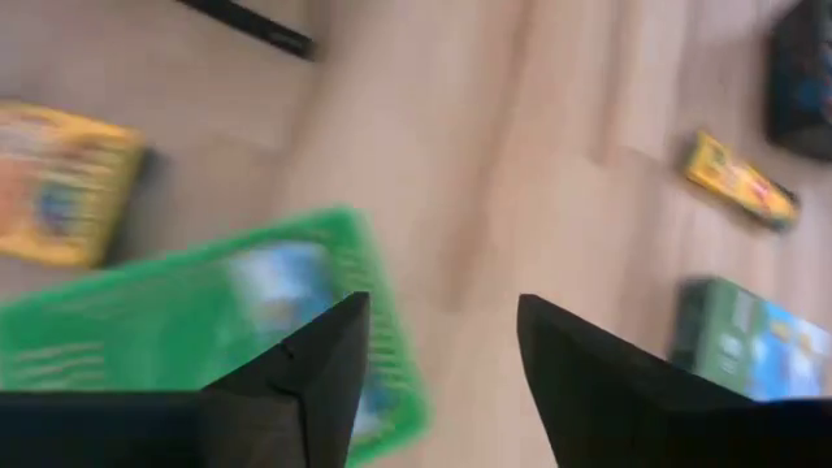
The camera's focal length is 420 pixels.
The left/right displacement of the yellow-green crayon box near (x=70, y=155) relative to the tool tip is 7.0 in to the left.
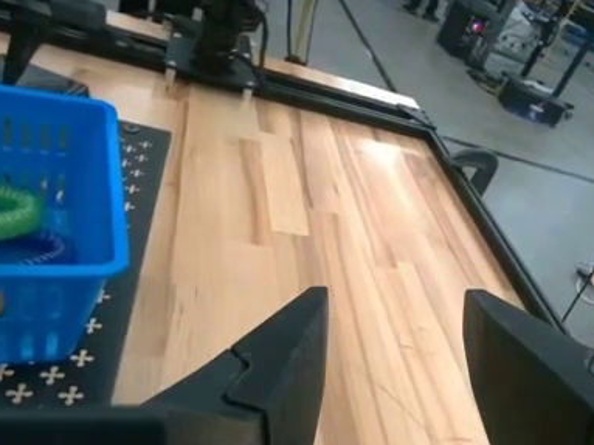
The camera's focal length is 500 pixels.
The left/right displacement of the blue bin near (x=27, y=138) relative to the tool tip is 6.1 in to the left.
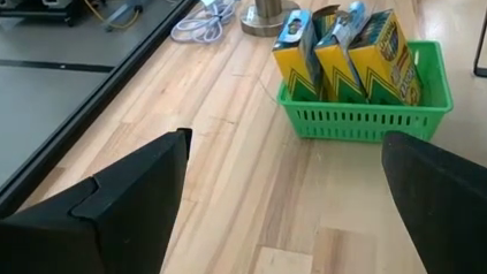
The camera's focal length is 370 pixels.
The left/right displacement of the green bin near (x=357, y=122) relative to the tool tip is 3.3 in to the right.
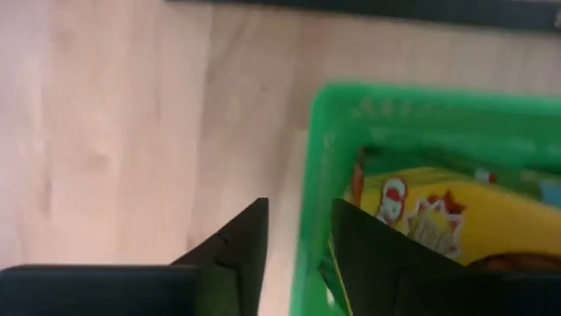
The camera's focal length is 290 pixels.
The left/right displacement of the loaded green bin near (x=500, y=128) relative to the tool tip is 3.3 in to the right.
